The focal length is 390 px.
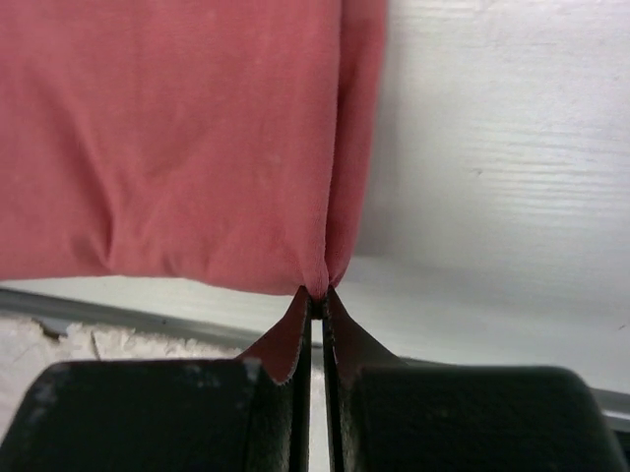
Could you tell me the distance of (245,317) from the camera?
208 mm

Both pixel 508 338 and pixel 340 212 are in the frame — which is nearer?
pixel 340 212

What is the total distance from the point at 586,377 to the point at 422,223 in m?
0.104

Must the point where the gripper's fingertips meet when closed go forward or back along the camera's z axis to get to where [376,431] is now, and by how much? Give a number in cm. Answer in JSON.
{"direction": "back", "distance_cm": 11.7}

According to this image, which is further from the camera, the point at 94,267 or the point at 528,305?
the point at 94,267

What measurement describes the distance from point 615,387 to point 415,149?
14.1 centimetres

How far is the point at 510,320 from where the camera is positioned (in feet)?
0.563

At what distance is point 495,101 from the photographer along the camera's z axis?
0.458 ft

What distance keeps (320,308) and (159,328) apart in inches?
5.21

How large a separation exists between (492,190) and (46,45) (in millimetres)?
197

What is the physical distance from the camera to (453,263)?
0.168 metres

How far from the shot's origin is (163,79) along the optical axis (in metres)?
0.155

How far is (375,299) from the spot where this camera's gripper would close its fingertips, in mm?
44

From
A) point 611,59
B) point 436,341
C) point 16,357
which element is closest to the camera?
point 611,59

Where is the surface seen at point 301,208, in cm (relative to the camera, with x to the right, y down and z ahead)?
(-0.8, -1.2, 13.8)

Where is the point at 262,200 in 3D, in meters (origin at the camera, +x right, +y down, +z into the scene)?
(-0.024, -0.016, 0.151)

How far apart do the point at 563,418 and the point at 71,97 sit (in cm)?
20.4

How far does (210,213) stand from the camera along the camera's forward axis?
16.1cm

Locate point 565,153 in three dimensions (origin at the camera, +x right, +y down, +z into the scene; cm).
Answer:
(8.9, -3.2, 14.1)

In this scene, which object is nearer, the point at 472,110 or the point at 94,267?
the point at 472,110

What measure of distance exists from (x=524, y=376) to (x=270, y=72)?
0.139 metres

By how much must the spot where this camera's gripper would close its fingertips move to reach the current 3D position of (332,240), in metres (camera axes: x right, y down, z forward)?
(0.005, -0.019, -0.011)

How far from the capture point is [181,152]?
0.534ft

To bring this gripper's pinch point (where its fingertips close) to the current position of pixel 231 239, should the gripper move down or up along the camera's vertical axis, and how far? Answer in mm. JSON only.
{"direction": "up", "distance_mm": 19}

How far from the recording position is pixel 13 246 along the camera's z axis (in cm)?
19.1

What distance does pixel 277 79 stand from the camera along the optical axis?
0.143 m

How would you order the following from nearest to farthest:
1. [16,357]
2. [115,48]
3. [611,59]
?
[611,59]
[115,48]
[16,357]
